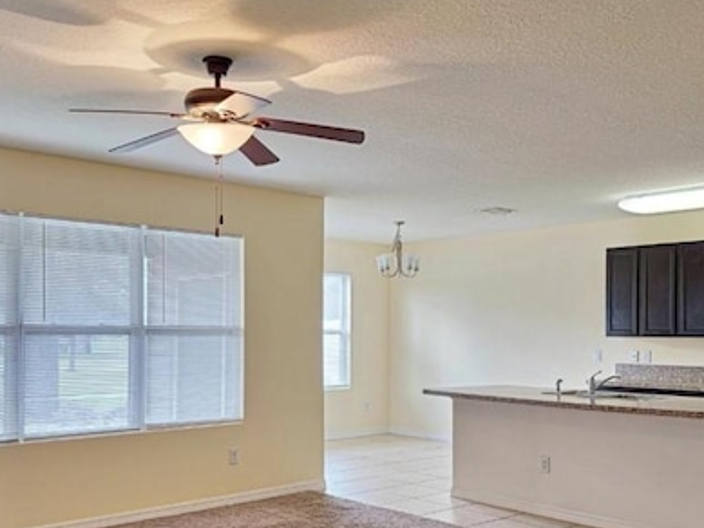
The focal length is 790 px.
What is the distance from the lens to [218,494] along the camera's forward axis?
224 inches

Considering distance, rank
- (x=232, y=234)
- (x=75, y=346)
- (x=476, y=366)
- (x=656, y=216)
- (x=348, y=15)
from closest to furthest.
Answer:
(x=348, y=15) → (x=75, y=346) → (x=232, y=234) → (x=656, y=216) → (x=476, y=366)

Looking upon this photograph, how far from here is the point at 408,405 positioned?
9.70 m

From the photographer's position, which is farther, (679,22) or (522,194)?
(522,194)

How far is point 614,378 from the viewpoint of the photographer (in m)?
7.34

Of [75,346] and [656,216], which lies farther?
[656,216]

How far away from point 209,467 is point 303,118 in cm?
279

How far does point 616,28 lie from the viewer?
118 inches

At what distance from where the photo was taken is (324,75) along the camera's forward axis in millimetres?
3514

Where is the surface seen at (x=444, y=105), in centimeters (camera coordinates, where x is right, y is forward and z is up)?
(45, 398, 78)

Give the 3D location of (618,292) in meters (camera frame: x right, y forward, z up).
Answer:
(2.47, 7.39, -0.27)

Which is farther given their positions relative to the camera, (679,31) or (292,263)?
(292,263)

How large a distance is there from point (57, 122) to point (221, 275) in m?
1.93

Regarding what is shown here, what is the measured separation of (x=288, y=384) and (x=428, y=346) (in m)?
3.61

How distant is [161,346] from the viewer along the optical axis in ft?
17.9

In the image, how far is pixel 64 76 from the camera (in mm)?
3500

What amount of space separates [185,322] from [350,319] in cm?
416

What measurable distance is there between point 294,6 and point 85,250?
293 cm

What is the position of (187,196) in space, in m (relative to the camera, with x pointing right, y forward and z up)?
(-1.19, 5.70, 0.48)

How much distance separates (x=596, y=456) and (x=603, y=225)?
3.07 meters

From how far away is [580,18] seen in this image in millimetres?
2913

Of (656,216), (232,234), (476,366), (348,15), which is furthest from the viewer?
(476,366)

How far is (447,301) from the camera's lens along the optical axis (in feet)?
30.5
